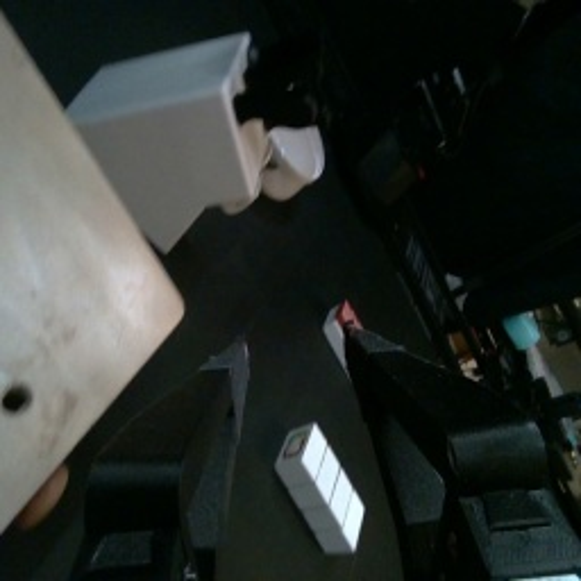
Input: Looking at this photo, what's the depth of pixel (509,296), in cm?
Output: The depth is 101.3 cm.
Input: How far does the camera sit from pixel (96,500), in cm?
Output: 6.8 cm or so.
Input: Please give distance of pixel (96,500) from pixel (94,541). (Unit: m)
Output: Approximately 0.006 m.
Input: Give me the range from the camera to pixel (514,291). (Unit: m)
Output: Around 1.006 m.
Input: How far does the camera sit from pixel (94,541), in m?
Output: That's 0.068 m.
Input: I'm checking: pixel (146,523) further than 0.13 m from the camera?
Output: no
